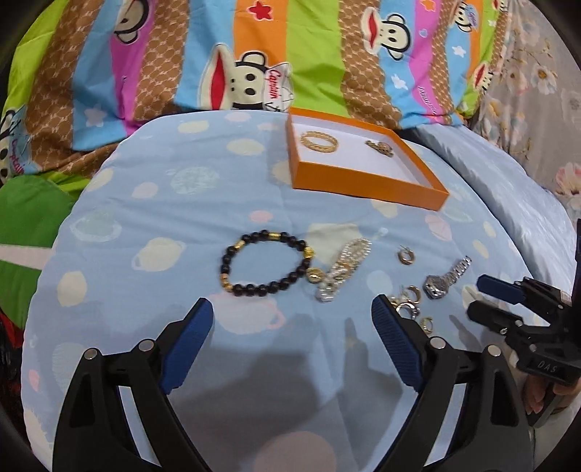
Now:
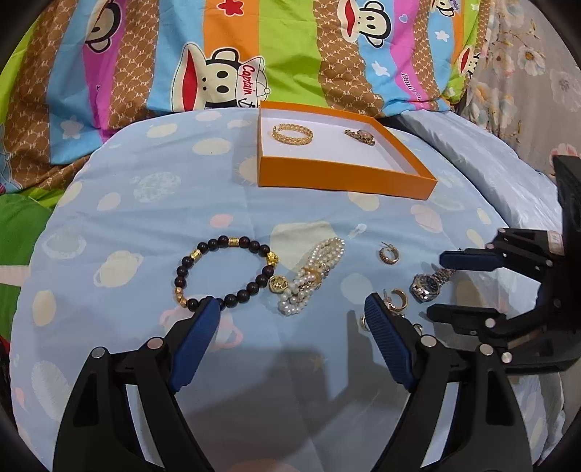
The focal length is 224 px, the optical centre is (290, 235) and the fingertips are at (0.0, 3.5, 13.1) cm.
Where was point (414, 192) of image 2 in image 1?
[428, 203]
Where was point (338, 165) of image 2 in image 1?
[363, 174]
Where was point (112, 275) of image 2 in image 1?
[153, 260]
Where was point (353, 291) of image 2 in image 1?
[376, 285]
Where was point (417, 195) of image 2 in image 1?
[431, 205]
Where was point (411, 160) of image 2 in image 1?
[426, 173]
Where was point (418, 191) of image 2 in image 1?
[432, 202]
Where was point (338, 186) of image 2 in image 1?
[362, 193]
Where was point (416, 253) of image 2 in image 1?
[429, 257]
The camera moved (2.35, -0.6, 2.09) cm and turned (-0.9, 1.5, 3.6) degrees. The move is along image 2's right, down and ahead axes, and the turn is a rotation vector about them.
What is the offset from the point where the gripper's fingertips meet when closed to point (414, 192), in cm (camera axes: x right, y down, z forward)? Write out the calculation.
Same point in image 1: (428, 203)
Lens distortion: too large to triangulate
Depth by eye ≈ 22.9 cm
Right of the camera ≈ 14.5 cm
Down from the camera ≈ -5.0 cm
Offset = (right, down, depth) - fingertips = (14.5, -5.0, 22.9) - (0.0, 3.5, 13.1) = (14.5, -8.5, 9.8) cm
Would the fingertips close on that exact spot? no
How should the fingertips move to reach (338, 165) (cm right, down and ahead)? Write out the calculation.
Same point in image 1: (363, 174)
Lens distortion: too large to triangulate
Depth by eye ≈ 19.7 cm
Right of the camera ≈ 4.5 cm
Down from the camera ≈ -6.5 cm
Offset = (right, down, depth) - fingertips = (4.5, -6.5, 19.7) - (0.0, 3.5, 13.1) = (4.5, -10.0, 6.6) cm
Would the fingertips close on that exact spot? no
